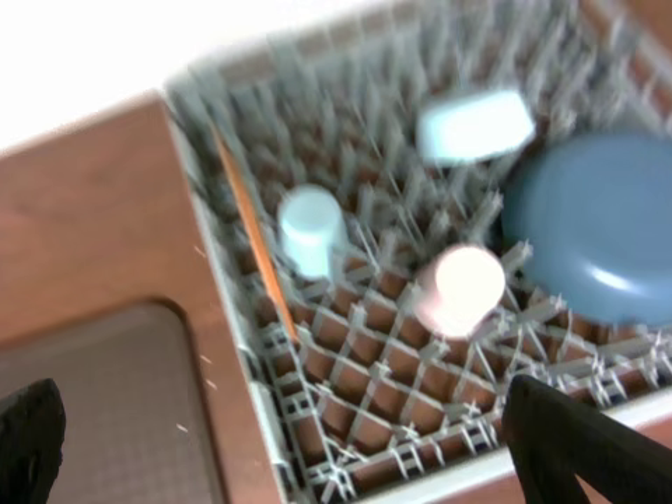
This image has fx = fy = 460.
The lateral offset of the rack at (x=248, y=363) from the gripper fingertips is 0.9 inches left.
In the pointing direction, the distance still to close between the jaws and the rack is 9.6 inches.
Seen from the wrist camera, the light-blue bowl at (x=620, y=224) is offset from the fingertips by 11.7 inches right.
Depth-wise, along the approach, the light-blue bowl lies in front of the fingers by 11.5 inches.
